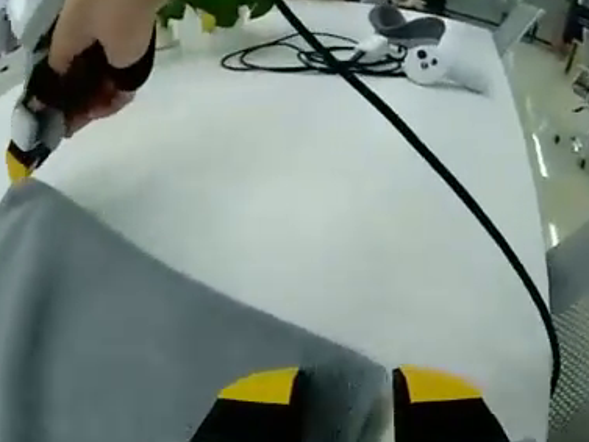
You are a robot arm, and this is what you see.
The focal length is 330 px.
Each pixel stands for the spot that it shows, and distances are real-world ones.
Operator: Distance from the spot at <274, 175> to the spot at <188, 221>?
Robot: 0.076m
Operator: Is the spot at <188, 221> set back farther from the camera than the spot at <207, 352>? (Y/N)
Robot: Y
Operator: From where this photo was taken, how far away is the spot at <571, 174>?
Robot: 1.696m
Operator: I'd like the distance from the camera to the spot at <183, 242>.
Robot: 0.206m
